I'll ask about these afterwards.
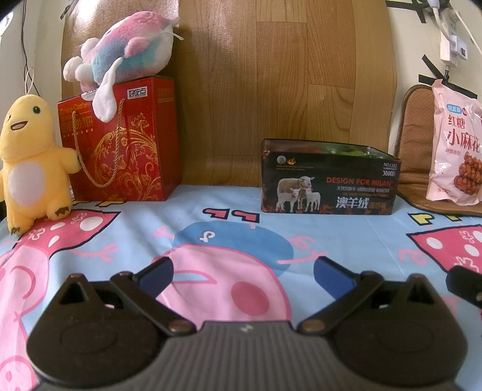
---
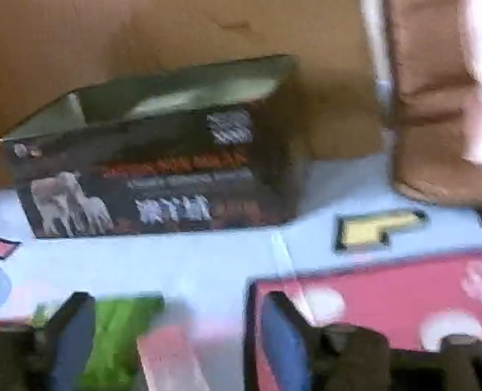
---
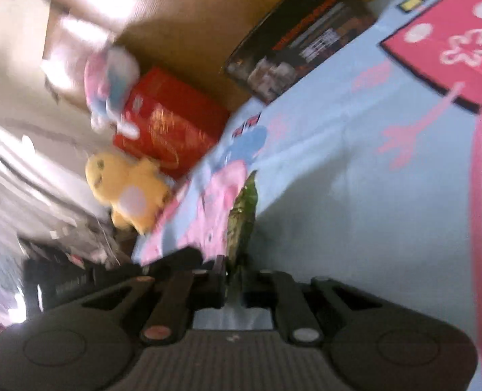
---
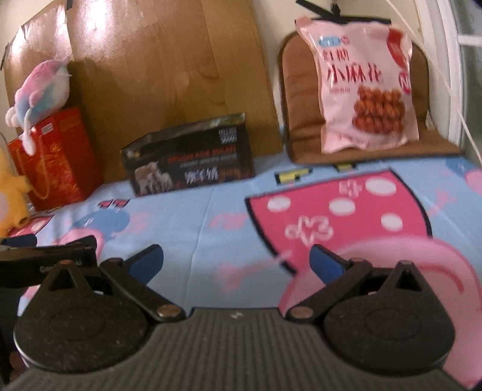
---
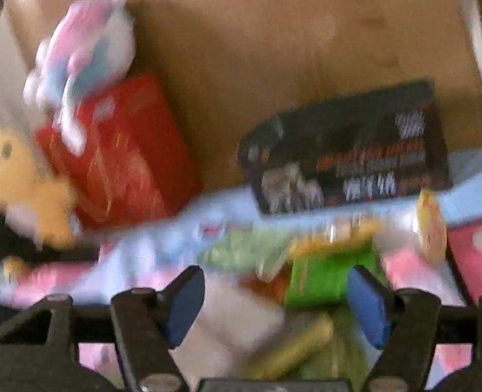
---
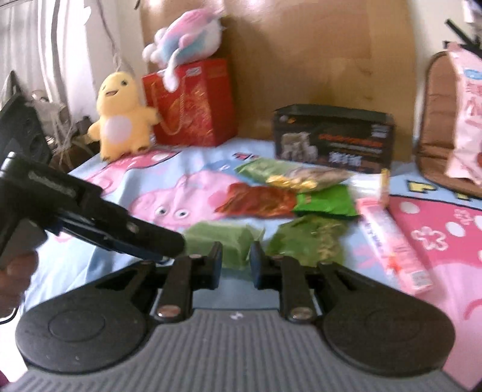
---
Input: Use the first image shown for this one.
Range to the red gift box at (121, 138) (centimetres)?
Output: around 28.7 centimetres
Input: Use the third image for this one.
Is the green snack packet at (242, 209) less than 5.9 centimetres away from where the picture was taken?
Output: nope
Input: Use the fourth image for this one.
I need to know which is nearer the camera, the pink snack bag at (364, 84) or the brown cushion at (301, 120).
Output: the pink snack bag
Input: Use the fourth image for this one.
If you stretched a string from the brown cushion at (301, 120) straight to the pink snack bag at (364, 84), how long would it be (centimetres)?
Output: around 14.8 centimetres
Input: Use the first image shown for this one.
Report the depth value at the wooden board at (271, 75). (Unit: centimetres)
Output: around 33.1 centimetres
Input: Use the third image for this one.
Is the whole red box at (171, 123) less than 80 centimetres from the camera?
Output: yep
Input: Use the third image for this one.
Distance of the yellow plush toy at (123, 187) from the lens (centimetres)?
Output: around 51.0 centimetres
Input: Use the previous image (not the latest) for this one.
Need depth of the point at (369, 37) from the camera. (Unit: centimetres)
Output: around 38.8 centimetres
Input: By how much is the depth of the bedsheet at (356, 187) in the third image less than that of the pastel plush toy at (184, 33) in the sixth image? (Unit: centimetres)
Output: 23.1 centimetres
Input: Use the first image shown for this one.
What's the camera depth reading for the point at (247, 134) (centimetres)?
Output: around 38.6 centimetres
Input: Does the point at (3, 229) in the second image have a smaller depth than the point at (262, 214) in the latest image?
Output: nope
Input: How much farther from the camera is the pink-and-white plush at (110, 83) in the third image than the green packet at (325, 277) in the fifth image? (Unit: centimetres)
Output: 16.0 centimetres
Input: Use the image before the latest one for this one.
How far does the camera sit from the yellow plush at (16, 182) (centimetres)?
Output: around 48.0 centimetres
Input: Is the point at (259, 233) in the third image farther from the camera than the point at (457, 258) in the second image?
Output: nope
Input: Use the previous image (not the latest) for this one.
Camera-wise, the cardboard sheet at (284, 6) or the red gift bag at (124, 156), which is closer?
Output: the cardboard sheet
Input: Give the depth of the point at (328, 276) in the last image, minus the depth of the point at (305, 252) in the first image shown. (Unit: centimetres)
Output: -13.7 centimetres
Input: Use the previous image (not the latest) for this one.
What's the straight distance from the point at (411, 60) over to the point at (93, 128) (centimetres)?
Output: around 40.2 centimetres
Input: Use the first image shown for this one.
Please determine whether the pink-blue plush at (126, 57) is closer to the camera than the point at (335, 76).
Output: yep
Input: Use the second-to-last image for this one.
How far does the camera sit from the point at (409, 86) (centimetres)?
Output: around 37.9 centimetres
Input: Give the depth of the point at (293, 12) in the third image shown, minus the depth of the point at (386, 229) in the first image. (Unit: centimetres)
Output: -3.4 centimetres
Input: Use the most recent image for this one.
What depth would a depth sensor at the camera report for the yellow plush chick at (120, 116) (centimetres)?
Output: around 44.9 centimetres
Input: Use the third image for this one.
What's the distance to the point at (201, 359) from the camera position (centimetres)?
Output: around 4.6 centimetres
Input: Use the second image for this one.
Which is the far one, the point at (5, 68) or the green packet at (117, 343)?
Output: the point at (5, 68)
